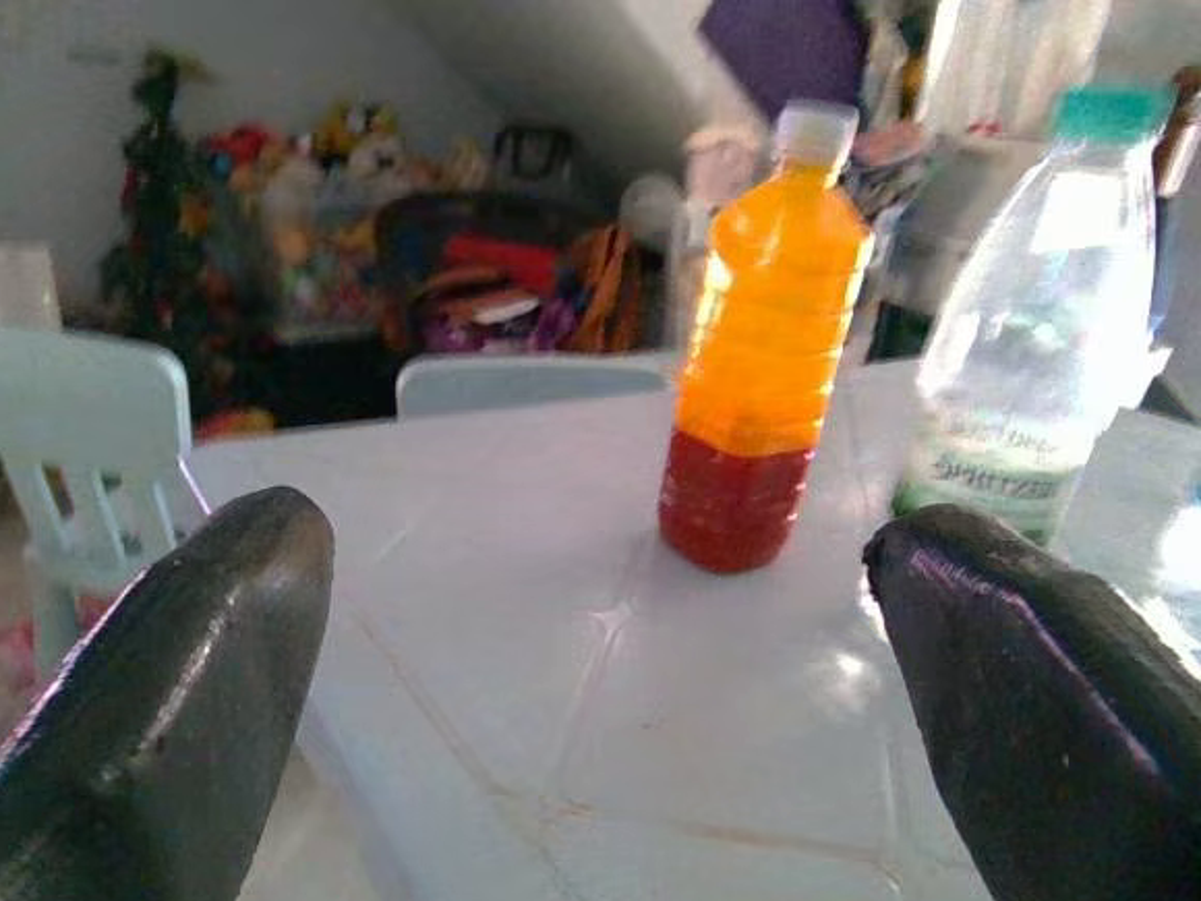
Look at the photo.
distance from camera to the orange bottle at pixel <765, 342> (mm): 344
the orange bottle at pixel <765, 342> grip opening (mm): 61
approx. length of the orange bottle at pixel <765, 342> (mm): 198
